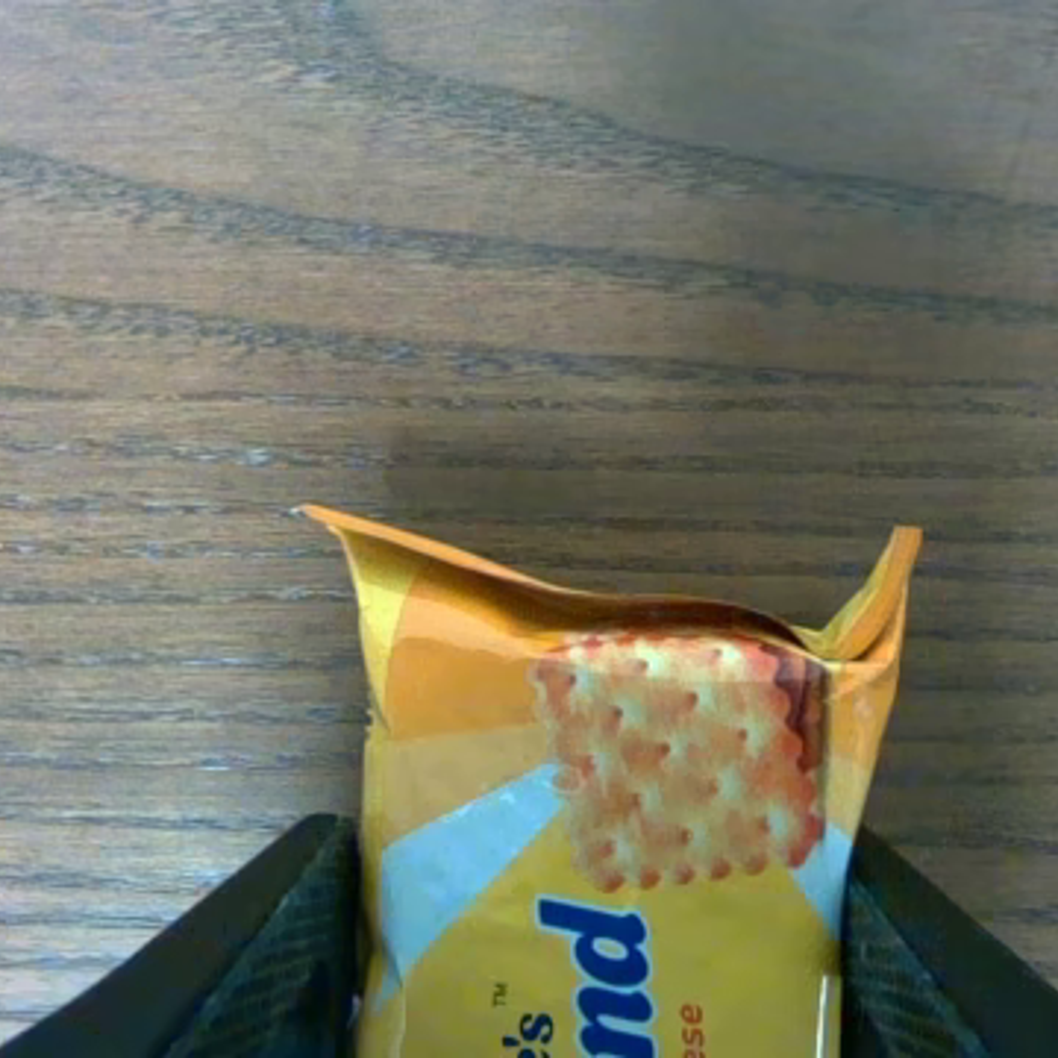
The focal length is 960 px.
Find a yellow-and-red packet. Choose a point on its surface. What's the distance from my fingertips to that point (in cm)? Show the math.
Where the fingertips would meet: pixel (569, 868), depth: about 9.5 cm
Yellow-and-red packet: pixel (624, 739), depth: about 7.8 cm
Forward = object depth - fingertip depth = 7.8 - 9.5 = -1.7 cm
Right of the fingertips: about 0.5 cm
Down from the fingertips: about -1.7 cm
Distance = sqrt(forward^2 + right^2 + down^2) = sqrt((-1.7)^2 + 0.5^2 + (-1.7)^2) = 2.5 cm
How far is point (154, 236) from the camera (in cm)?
11.7
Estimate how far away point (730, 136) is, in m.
0.120
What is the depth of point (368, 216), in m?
0.118
